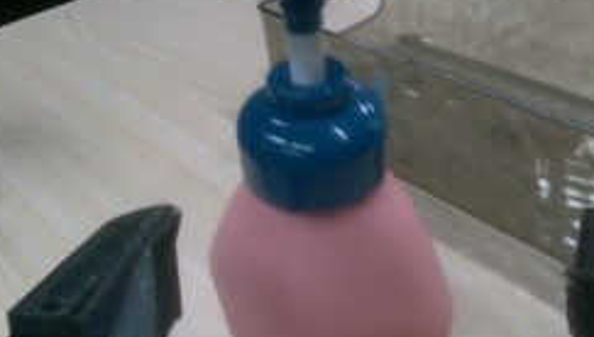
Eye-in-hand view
Please identify which of the pink pump bottle @ (333, 313) and the spot at pixel (47, 145) is nearest the camera. pink pump bottle @ (333, 313)
From this vantage point, how far off is the spot at pixel (174, 142)? (Unit: cm) 35.1
Depth-wise, the spot at pixel (37, 91) or the spot at pixel (243, 238): which comes first? spot at pixel (243, 238)
Measure how far the spot at pixel (507, 140) and the pink pump bottle @ (333, 313) are from each other. (Unit: cm) 13.4
Which is closer: the spot at pixel (507, 140), the spot at pixel (328, 201)? spot at pixel (328, 201)
